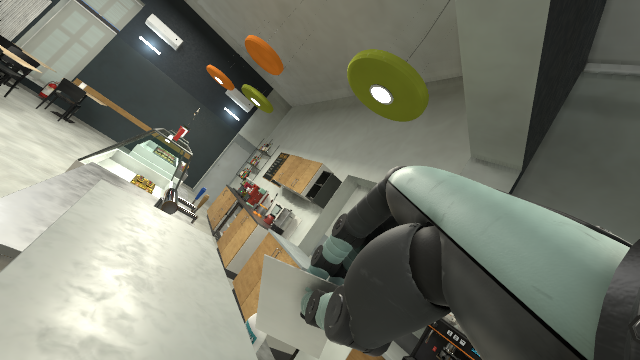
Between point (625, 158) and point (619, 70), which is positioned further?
point (619, 70)

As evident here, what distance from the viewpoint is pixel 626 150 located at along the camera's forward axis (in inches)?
82.40

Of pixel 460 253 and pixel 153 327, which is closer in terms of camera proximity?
pixel 460 253

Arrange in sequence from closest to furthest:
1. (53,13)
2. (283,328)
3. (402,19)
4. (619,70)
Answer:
1. (283,328)
2. (619,70)
3. (402,19)
4. (53,13)

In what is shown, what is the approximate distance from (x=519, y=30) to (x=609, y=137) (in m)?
1.72

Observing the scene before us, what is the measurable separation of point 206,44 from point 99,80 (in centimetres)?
283.7

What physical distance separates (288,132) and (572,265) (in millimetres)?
7645

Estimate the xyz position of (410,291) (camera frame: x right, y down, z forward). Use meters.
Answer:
(0.025, 0.031, 0.071)

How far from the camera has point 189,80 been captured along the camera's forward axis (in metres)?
7.37

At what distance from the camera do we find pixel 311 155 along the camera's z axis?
544.4 cm

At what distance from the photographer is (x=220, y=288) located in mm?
583

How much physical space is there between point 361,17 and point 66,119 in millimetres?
6613

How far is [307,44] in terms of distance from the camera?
5.19m

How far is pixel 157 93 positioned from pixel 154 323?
27.387 feet

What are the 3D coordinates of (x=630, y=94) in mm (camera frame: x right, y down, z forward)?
(2745, -756, 2269)

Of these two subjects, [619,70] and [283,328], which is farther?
[619,70]

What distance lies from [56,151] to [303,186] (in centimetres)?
374.3

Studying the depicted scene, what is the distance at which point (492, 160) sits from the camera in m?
2.36

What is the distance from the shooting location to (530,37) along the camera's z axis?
4.350 feet

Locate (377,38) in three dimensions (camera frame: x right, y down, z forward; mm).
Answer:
(880, -2165, 3927)

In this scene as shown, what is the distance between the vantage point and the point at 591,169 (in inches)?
84.29

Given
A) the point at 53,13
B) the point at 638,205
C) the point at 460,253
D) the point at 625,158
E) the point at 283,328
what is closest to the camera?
the point at 460,253

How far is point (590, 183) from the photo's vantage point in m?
2.10
